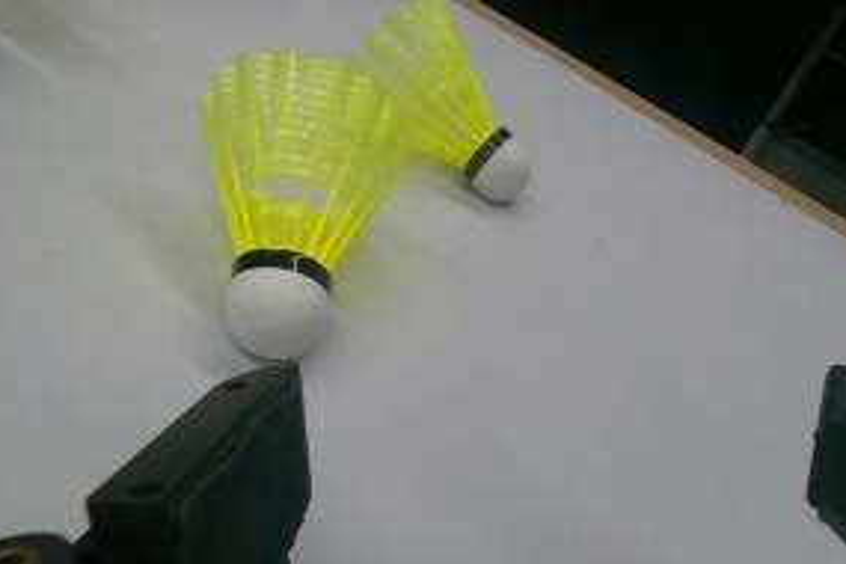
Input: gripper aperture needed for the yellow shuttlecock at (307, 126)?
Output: approximately 4.7 centimeters
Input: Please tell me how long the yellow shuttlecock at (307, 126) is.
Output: approximately 7.5 centimeters
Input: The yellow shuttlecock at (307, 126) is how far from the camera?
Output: approximately 17.8 centimeters
